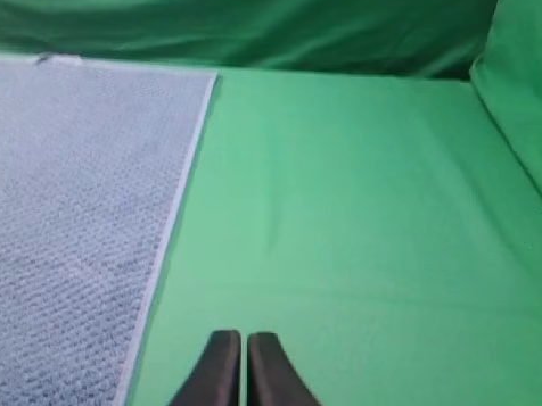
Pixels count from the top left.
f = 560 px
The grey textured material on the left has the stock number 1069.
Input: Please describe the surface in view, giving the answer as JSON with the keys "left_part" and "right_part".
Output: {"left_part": "grey, textured, cloth-like surface with a pale edge", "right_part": "smooth green surface"}
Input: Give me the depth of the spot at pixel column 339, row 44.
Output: 0.707 meters
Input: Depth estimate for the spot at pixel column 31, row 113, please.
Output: 0.605 meters
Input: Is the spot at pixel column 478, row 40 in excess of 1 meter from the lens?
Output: no
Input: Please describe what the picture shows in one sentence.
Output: The picture shows the dark tips of a gripper at the bottom edge, above a green surface with a grey, textured, cloth-like material lying on the left and green material rising at the back and on the right.
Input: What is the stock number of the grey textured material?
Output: The stock number of the grey textured material is 1069.
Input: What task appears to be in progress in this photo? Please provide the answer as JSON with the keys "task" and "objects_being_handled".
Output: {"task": "none evident", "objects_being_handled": []}
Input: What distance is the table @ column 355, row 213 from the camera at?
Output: 0.506 meters
